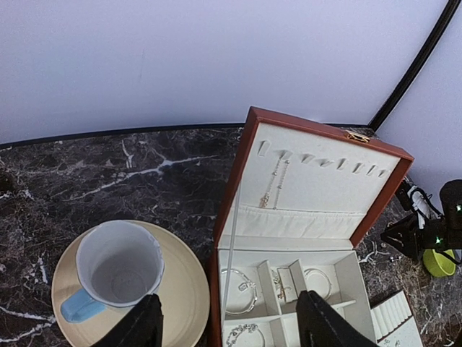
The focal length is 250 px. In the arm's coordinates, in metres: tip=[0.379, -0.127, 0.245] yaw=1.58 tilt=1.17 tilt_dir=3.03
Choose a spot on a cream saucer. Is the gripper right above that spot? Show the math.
Cream saucer: at (183, 290)
Where the gripper would land: (177, 339)
Offset right in the image ≈ 0.004 m
Offset up in the image ≈ 0.065 m
Image right, in the arm's axes = (cos(yaw), sin(yaw)) = (cos(1.58), sin(1.58)) = (-0.009, 1.000)
Image up, in the arm's axes = (-sin(yaw), cos(yaw)) = (-1.000, -0.009)
Move = offset right · image right + offset up · image up = 0.004 · (-0.009, 1.000) + 0.065 · (-1.000, -0.009) = (-0.065, 0.003) m
Goal = tip + move = (0.379, -0.127) + (-0.065, 0.003) = (0.314, -0.124) m
Length of the move = √((-0.065)² + 0.003²) = 0.065 m
Lined up (within 0.02 m)? 0.065 ≥ 0.02, so no
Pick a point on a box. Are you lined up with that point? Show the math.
Box: at (310, 186)
Where the gripper would land: (177, 339)
Offset right in the image ≈ 0.126 m
Offset up in the image ≈ 0.158 m
Image right, in the arm's axes = (cos(yaw), sin(yaw)) = (cos(1.58), sin(1.58)) = (-0.009, 1.000)
Image up, in the arm's axes = (-sin(yaw), cos(yaw)) = (-1.000, -0.009)
Move = offset right · image right + offset up · image up = 0.126 · (-0.009, 1.000) + 0.158 · (-1.000, -0.009) = (-0.159, 0.125) m
Goal = tip + move = (0.379, -0.127) + (-0.159, 0.125) = (0.220, -0.002) m
Length of the move = √((-0.159)² + 0.125²) = 0.202 m
Lined up (within 0.02 m)? 0.202 ≥ 0.02, so no
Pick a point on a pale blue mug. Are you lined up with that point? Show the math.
Pale blue mug: at (119, 260)
Where the gripper would land: (177, 339)
Offset right in the image ≈ -0.079 m
Offset up in the image ≈ 0.079 m
Image right, in the arm's axes = (cos(yaw), sin(yaw)) = (cos(1.58), sin(1.58)) = (-0.009, 1.000)
Image up, in the arm's axes = (-sin(yaw), cos(yaw)) = (-1.000, -0.009)
Move = offset right · image right + offset up · image up = -0.079 · (-0.009, 1.000) + 0.079 · (-1.000, -0.009) = (-0.078, -0.080) m
Goal = tip + move = (0.379, -0.127) + (-0.078, -0.080) = (0.301, -0.207) m
Length of the move = √((-0.078)² + (-0.080)²) = 0.112 m
Lined up (within 0.02 m)? 0.112 ≥ 0.02, so no
